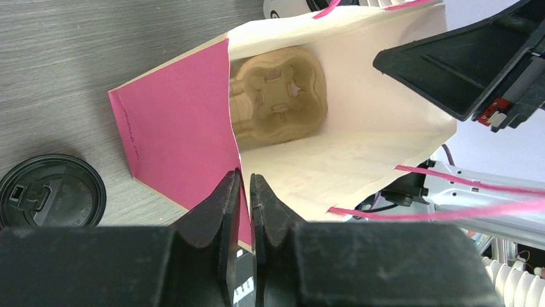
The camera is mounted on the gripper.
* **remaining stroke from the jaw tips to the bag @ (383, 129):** 0.121 m
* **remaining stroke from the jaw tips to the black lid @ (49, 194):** 0.064 m
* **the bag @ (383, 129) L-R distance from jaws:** right: 0.138 m
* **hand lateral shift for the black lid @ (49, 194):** left: 0.190 m
